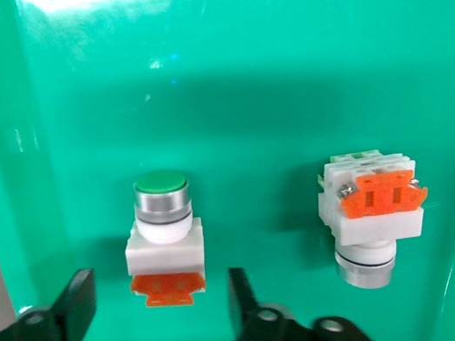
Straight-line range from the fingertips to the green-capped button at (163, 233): 3.4 cm.
